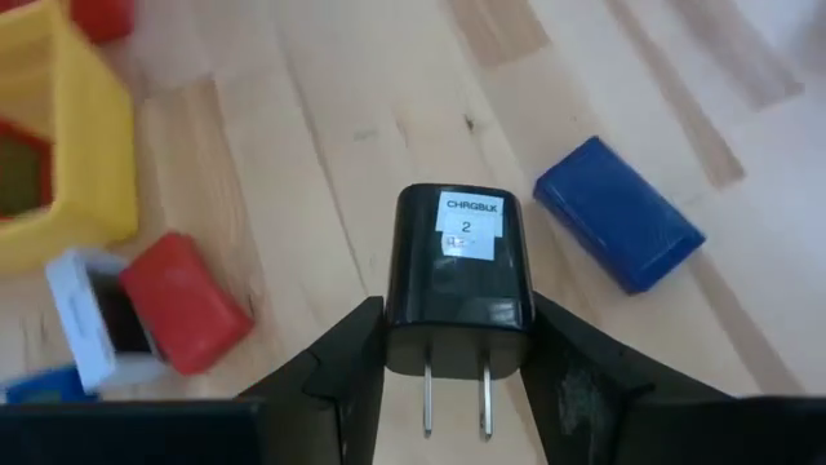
Q1. How big is the blue flat block @ 620,212 along its longest side (inches)? Digits only.
A1. 2.4

Q2. What's the biggest dimension of the black charger cube (inches)? Digits only.
A2. 1.8

Q3. Do you know how wide the black charger cube is (inches)? Digits only.
A3. 1.2

Q4. Hey, how wide's the blue flat block @ 620,212 (inches)? Digits only.
A4. 1.4

Q5. The red block @ 187,304 or the black charger cube: which one is nearer the camera?
A5. black charger cube

Q6. In this picture, how far from the camera is the blue flat block @ 620,212 (inches)? Digits only.
A6. 6.7

Q7. Judging from the image, how far is the blue flat block @ 620,212 from the red block @ 187,304 (inches)? Digits only.
A7. 7.5

